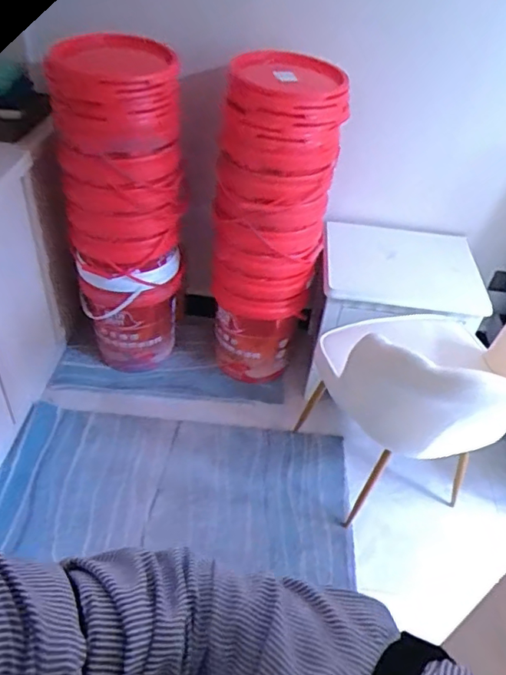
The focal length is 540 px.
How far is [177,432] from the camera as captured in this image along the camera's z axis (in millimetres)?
1657

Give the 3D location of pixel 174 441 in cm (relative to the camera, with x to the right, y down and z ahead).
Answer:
(-23.9, 31.7, 164.8)

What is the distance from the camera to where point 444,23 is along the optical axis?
1.103 meters

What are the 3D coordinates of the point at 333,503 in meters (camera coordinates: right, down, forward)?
(0.224, 0.461, 1.500)

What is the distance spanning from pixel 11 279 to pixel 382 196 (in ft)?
3.708

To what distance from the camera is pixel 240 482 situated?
1572 mm

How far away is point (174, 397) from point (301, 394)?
0.415m

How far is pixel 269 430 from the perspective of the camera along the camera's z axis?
1.707 metres

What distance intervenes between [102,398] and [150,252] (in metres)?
0.553

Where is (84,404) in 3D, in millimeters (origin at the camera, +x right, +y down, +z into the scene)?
(-543, 216, 1741)

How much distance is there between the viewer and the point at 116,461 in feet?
5.349

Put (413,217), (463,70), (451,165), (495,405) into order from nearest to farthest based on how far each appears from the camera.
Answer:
(495,405) < (463,70) < (451,165) < (413,217)

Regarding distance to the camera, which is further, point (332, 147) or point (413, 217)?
point (413, 217)

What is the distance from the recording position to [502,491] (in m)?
1.590

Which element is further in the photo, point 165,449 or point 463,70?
point 165,449

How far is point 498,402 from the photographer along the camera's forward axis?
1006mm

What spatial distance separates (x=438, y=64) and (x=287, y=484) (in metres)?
1.155

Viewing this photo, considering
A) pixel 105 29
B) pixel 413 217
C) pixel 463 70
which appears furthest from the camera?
pixel 413 217

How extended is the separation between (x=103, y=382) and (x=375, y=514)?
0.943 metres

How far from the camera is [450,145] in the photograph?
4.986 ft

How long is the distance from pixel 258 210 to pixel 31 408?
88.2 cm

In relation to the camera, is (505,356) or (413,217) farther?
(413,217)

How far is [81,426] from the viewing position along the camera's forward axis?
66.29 inches
